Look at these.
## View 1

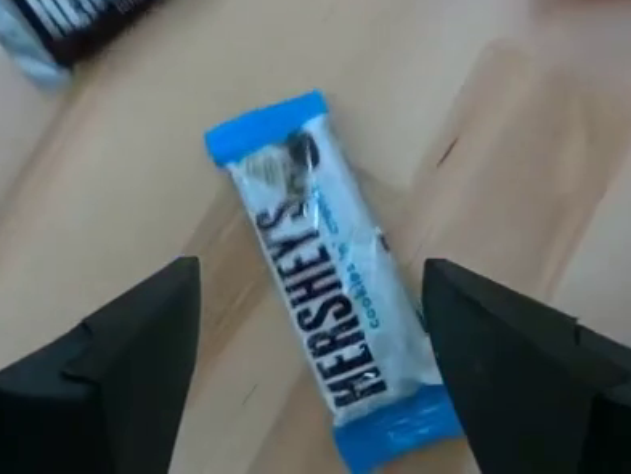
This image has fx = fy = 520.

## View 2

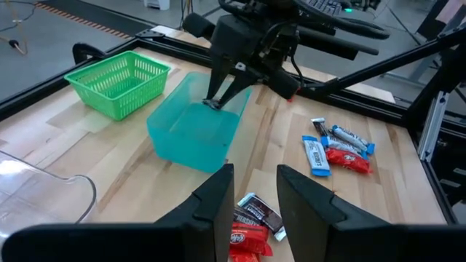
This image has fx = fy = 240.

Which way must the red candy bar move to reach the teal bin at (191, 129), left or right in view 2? left
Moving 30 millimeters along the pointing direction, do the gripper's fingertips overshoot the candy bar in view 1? Yes.
